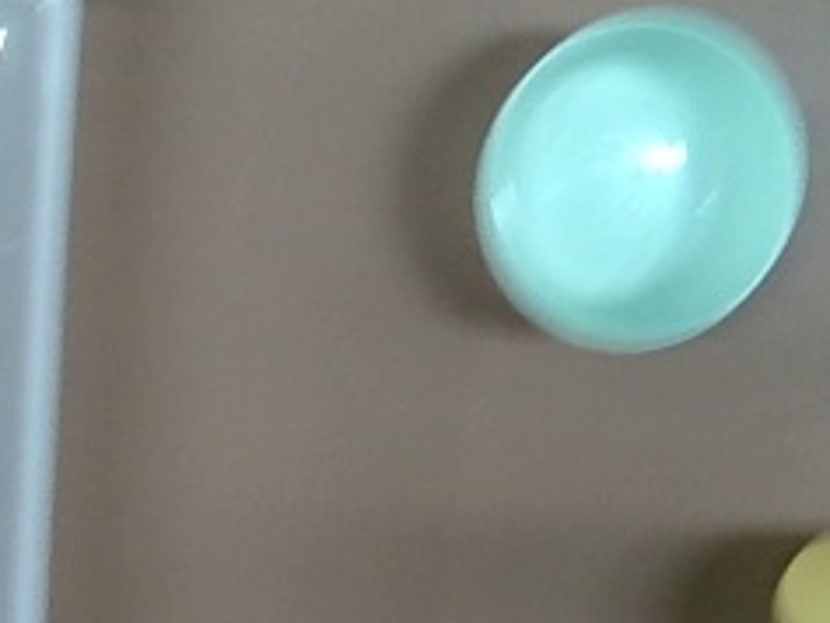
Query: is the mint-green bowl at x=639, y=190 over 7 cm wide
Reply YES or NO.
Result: YES
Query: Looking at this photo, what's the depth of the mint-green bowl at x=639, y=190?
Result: 54.7 cm
